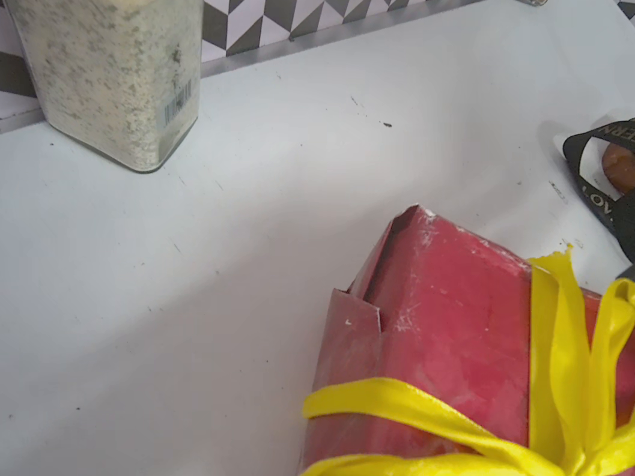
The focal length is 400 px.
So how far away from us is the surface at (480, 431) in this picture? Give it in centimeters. around 10.1 centimeters
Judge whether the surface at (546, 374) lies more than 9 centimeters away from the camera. yes
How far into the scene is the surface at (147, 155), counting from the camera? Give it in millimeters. around 189 millimeters
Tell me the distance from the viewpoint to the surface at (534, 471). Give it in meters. around 0.099 meters
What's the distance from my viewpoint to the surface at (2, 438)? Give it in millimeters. around 138 millimeters
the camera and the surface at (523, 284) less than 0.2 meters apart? yes
